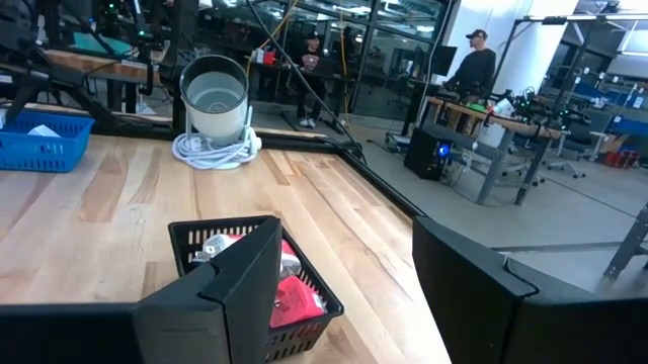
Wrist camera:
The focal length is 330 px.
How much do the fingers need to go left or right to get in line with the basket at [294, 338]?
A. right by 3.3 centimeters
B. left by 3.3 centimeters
B.

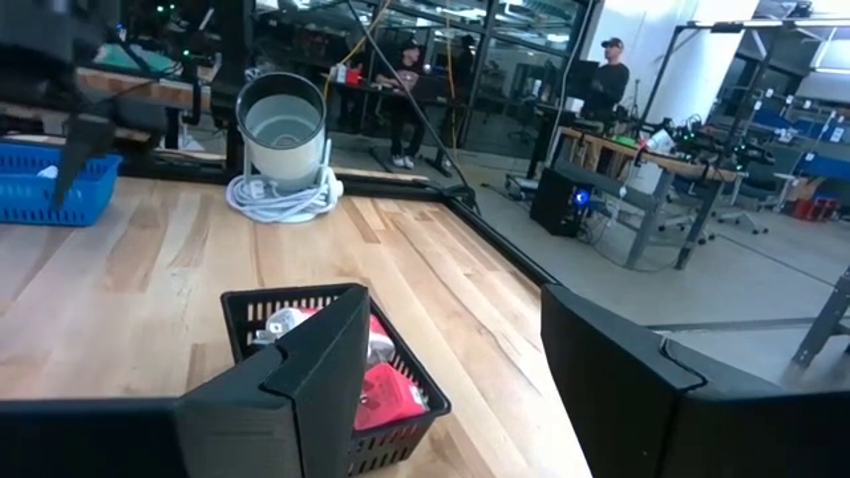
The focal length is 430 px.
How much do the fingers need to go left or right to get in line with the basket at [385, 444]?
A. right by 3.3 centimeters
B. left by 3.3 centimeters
B.

